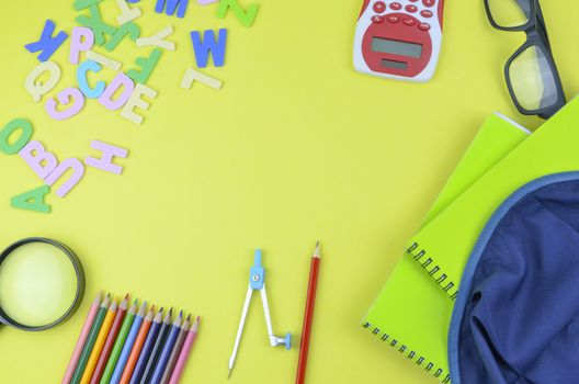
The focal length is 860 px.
how far away is the foam alphabet letter at (47, 42) from the camera in this shot
A) 1252 millimetres B) 765 millimetres C) 467 millimetres D) 285 millimetres
=> B)
how far away is the eyeglass lens at (533, 79) from the camera in this shot
A) 64 millimetres B) 311 millimetres C) 142 millimetres D) 685 millimetres
=> D)
how far away is the point at (287, 219) from the camera in this shot
A) 704 millimetres B) 342 millimetres
=> A)
how far away is the notebook spiral binding at (433, 270) from the camera in this shot
A) 645 millimetres B) 1088 millimetres
=> A)
how far away is the calculator display screen from the camera in this shot
A) 78 millimetres B) 712 millimetres C) 163 millimetres D) 341 millimetres
=> B)
how far away is the point at (181, 323) from the camera in this shot
A) 1253 millimetres B) 696 millimetres
=> B)
Less than 400 millimetres from the camera: is that where the point at (59, 260) is?
A) No B) Yes
=> A)
Can you estimate how far the calculator display screen at (396, 47) is from the point at (181, 323)?
A) 285 millimetres B) 143 millimetres
=> A)
